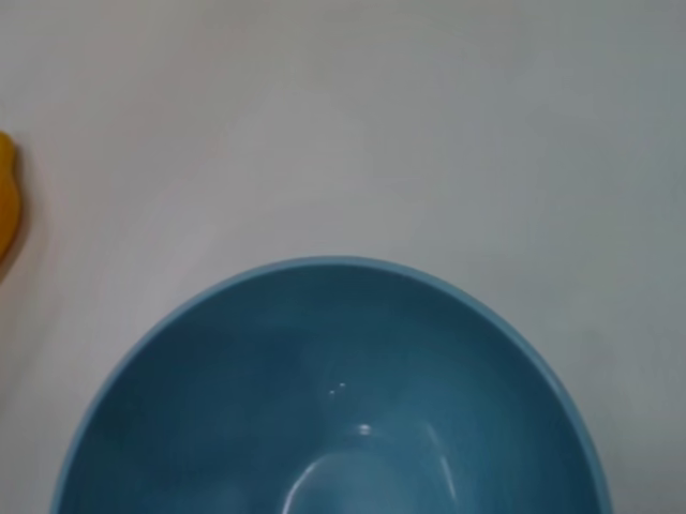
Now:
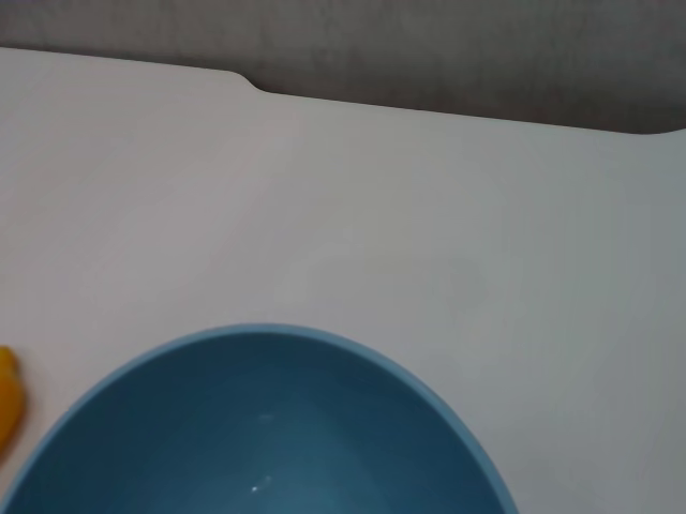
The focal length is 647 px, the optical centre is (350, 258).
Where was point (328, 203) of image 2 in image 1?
out of view
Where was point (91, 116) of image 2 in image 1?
out of view
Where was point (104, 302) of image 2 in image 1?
[70, 62]
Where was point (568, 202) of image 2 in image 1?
out of view
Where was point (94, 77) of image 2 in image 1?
out of view
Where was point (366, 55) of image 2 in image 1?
out of view
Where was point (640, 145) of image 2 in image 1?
out of view
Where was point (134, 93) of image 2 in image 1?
out of view
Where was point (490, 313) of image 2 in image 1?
[556, 52]
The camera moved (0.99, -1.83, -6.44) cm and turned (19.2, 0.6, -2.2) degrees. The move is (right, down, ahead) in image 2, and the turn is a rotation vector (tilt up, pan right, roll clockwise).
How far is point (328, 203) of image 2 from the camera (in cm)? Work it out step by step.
Match in image 1: out of view, so can't triangulate
Depth ≈ 45.9 cm
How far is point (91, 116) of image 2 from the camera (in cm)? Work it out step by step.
Match in image 1: out of view, so can't triangulate
Depth ≈ 61.0 cm
